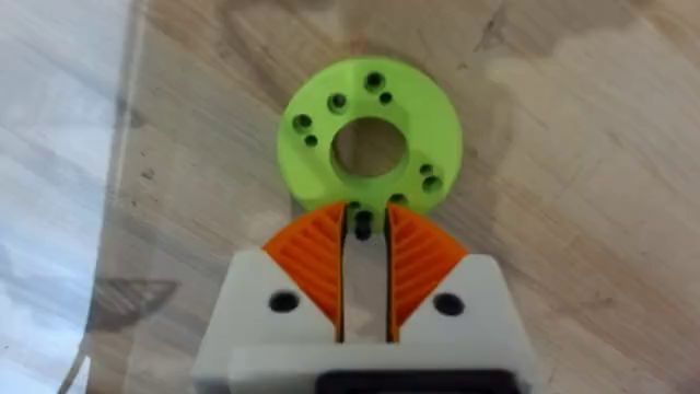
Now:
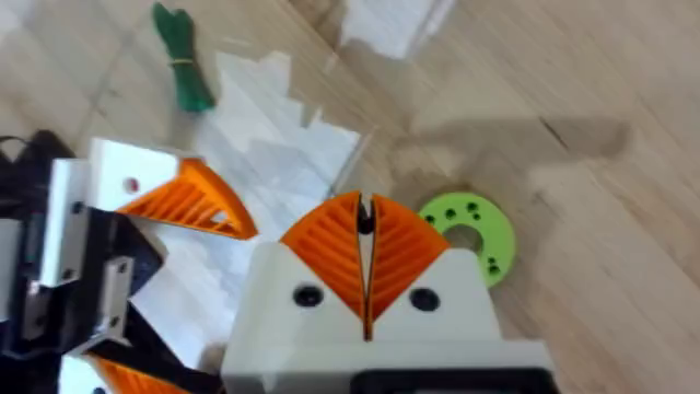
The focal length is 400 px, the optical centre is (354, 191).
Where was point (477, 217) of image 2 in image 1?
[386, 98]
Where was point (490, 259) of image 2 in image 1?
[424, 168]
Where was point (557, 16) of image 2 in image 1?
out of view
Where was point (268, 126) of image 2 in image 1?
out of view
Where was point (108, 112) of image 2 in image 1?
out of view
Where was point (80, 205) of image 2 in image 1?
out of view
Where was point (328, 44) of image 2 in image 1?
out of view
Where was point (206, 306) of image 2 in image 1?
[14, 330]
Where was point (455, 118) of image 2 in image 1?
out of view
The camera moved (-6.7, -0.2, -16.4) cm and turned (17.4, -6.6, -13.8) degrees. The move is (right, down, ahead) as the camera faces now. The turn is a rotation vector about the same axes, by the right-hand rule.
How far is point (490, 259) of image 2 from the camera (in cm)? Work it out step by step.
Match in image 1: (424, 168)
Lens distortion: small
Corrected for the turn = (424, 168) rotated by (-17.4, 6.6, 13.8) degrees = (465, 316)
Disparity in y = 316 - 259 = 57 px
Pixels from centre = 316 - 191 = 125 px
Depth = (focal length × move down - pixels from centre × move ahead) / disparity = (400 × (-0.2) - 125 × (-16.4)) / 57 = (-80 - (-2050)) / 57 = 1970 / 57 = 34.6 cm
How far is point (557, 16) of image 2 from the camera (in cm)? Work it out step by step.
Match in image 1: out of view, so can't triangulate
Depth ≈ 33.6 cm
